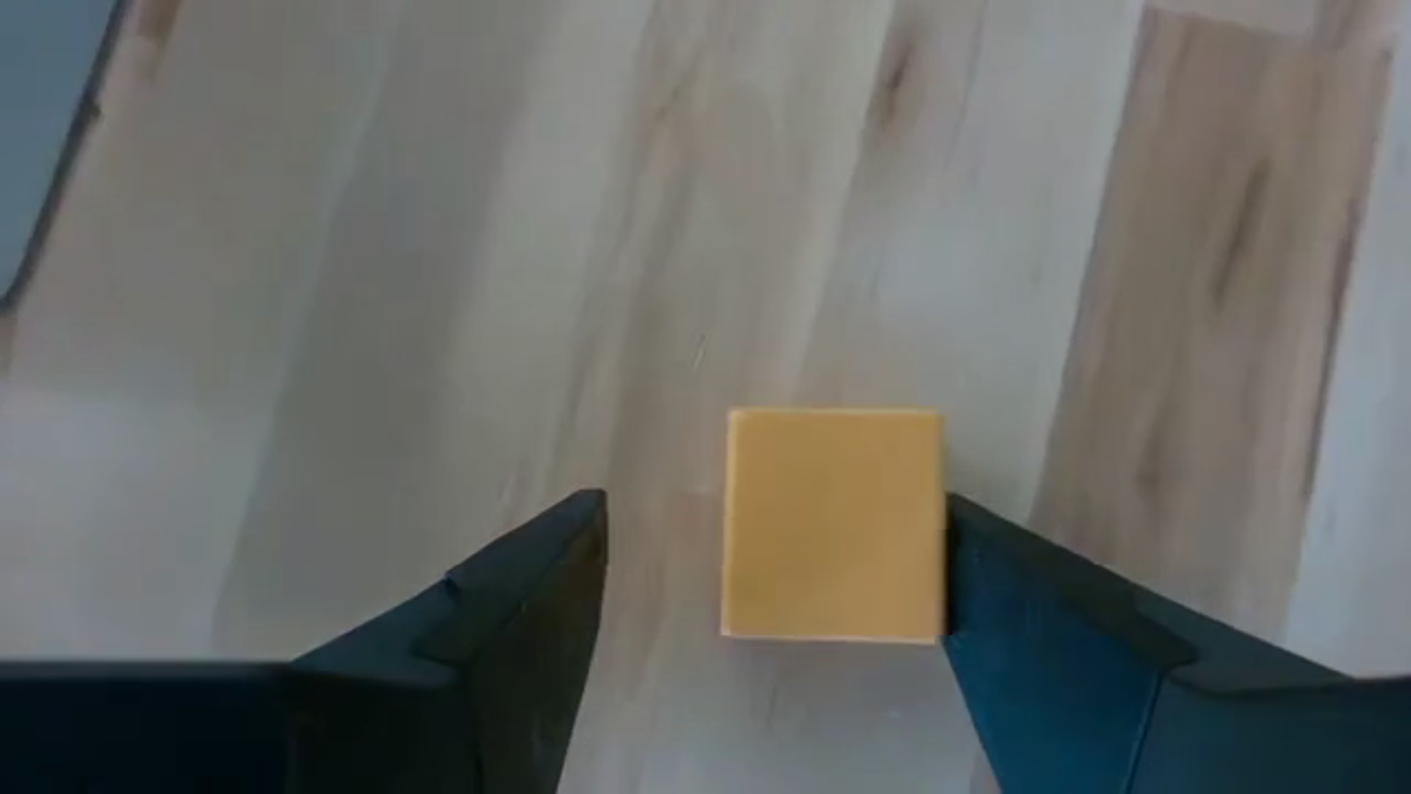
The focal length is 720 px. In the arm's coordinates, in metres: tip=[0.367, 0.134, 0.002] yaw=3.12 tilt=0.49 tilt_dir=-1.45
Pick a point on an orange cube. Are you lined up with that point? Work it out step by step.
Orange cube: at (834, 526)
Spot straight below the gripper: (777, 528)
Gap right in the image ≈ 0.008 m
Gap up in the image ≈ 0.000 m
Image right, in the arm's axes = (cos(yaw), sin(yaw)) = (cos(3.12), sin(3.12)) = (-1.000, 0.022)
Image up, in the arm's axes = (-sin(yaw), cos(yaw)) = (-0.022, -1.000)
Move = gap right * image right + gap up * image up = 0.008 * (-1.000, 0.022) + 0.000 * (-0.022, -1.000) = (-0.008, 0.000) m
Target = tip + move = (0.367, 0.134) + (-0.008, 0.000) = (0.359, 0.134) m
Distance to move = sqrt((-0.008)^2 + 0.000^2) = 0.008 m
Lined up (within 0.02 m)? 0.008 < 0.02, so yes
